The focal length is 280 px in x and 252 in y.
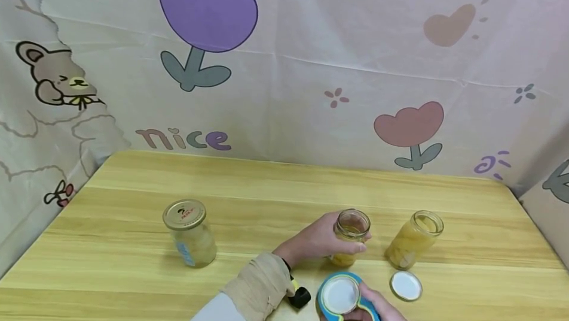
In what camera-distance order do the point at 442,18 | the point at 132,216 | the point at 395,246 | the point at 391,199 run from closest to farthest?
the point at 442,18 < the point at 395,246 < the point at 132,216 < the point at 391,199

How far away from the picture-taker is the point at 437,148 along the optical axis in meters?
0.64

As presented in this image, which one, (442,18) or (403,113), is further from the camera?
(403,113)

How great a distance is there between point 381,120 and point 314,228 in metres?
0.29

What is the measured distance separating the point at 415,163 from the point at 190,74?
0.55 meters

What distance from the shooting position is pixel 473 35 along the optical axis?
43.1cm

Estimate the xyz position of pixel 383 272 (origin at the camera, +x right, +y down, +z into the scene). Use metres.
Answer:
(0.182, 0.228, 0.483)

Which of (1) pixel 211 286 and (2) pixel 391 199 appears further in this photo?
(2) pixel 391 199

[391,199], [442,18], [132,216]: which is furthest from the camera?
[391,199]

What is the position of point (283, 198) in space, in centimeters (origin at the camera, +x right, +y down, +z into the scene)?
(-0.2, 9.4, 61.6)

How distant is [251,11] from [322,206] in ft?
1.38

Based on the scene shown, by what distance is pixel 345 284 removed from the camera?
1.386ft

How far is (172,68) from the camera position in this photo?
522 mm

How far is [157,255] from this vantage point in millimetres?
490

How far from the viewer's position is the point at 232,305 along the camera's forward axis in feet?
1.21

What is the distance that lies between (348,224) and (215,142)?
1.239ft

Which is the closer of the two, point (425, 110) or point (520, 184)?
point (425, 110)

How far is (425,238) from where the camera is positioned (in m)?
0.42

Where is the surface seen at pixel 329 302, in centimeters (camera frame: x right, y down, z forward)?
(6.9, 24.4, 41.5)

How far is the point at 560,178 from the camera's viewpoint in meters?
0.52

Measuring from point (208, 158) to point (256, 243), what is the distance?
11.45 inches

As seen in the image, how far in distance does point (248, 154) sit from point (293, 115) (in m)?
0.18

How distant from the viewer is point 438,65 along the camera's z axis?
0.47 m
